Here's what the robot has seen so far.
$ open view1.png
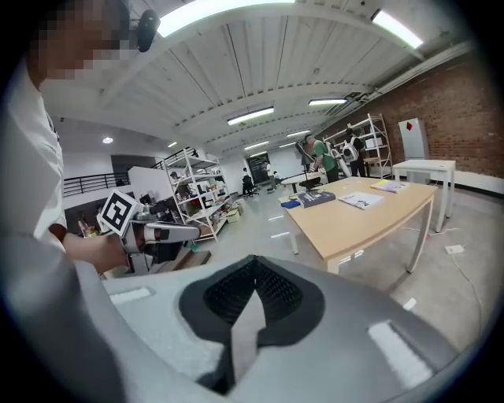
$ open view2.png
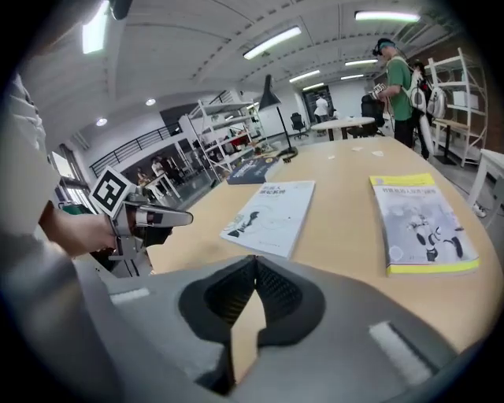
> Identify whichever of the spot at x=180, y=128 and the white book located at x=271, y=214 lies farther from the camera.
the spot at x=180, y=128
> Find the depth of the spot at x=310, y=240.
approx. 20.0 cm
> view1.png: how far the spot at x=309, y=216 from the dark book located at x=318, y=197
approx. 24.1 cm
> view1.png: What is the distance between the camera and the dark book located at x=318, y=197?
approx. 80.1 cm
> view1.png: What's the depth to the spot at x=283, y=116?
approx. 376.2 cm
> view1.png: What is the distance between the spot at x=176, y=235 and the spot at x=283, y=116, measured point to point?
approx. 480.5 cm
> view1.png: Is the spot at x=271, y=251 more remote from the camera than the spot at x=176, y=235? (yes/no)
yes
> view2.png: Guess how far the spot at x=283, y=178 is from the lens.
approx. 44.6 cm
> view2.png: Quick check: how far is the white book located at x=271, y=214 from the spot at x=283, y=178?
approx. 21.3 cm
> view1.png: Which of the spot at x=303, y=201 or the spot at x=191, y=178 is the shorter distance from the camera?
the spot at x=303, y=201
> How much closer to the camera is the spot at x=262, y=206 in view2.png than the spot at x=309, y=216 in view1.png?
32.1 cm
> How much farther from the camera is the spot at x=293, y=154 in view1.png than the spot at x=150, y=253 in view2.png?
533.8 cm
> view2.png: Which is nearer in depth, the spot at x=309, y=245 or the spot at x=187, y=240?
the spot at x=309, y=245
